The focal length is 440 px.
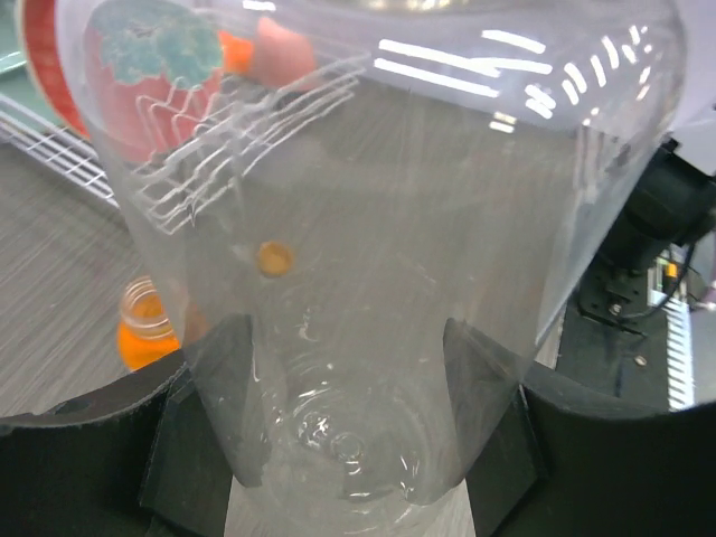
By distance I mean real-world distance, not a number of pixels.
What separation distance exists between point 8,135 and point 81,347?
0.865 feet

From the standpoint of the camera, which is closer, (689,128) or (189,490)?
(189,490)

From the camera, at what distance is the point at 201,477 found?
97mm

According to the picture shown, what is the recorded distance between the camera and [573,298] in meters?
0.461

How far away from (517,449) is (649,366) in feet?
1.387

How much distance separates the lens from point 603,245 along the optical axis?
0.479 meters

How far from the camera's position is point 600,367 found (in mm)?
413

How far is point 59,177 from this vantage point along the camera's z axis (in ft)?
1.563

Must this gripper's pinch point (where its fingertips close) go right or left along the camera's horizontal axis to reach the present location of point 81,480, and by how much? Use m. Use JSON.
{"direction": "left", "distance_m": 0.032}

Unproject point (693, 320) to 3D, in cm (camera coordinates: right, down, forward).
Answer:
(35.6, 5.3, 46.3)

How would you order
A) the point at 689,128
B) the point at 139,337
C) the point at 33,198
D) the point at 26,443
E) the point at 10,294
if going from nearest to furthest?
the point at 26,443, the point at 139,337, the point at 689,128, the point at 10,294, the point at 33,198

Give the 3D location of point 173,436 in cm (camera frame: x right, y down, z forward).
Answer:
(-3.4, 3.1, 8.1)

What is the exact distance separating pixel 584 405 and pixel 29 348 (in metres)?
0.427

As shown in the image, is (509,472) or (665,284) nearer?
(509,472)

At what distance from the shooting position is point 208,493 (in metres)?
0.101

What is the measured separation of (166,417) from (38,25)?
1.411 ft

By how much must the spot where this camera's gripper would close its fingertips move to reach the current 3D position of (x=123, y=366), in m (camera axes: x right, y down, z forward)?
(-0.192, 0.061, 0.213)

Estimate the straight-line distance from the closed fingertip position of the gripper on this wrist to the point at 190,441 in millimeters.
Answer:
69

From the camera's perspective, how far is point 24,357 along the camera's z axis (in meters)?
0.357

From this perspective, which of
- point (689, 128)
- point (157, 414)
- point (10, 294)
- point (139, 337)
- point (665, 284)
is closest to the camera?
point (157, 414)

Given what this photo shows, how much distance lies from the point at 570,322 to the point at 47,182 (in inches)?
22.45

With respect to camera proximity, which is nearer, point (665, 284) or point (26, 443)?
point (26, 443)

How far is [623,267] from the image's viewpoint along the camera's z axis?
477 millimetres

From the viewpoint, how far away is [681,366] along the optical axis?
425 mm

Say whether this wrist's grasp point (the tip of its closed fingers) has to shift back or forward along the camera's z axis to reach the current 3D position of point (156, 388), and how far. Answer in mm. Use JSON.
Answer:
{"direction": "back", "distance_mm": 66}

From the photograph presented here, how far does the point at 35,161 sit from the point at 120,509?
21.82 inches

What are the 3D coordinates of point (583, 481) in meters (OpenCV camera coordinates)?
(0.031, 0.030, 0.061)
